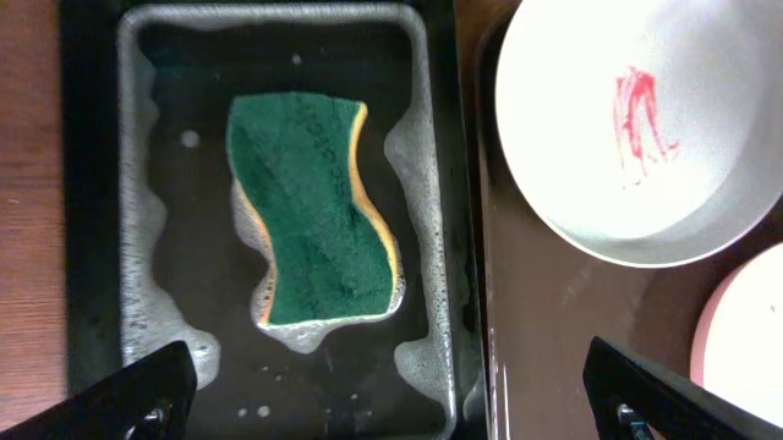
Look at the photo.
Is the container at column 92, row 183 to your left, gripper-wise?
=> Yes.
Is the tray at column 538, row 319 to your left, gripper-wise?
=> No.
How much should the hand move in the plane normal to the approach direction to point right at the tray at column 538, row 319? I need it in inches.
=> right 3.4; down 3.2
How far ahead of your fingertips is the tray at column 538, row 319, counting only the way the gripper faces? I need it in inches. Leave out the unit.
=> 4.4
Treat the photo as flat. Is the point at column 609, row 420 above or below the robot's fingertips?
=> Below.
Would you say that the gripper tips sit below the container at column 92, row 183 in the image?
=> Yes.
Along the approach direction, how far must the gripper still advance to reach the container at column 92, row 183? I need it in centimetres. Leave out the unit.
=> 12.6
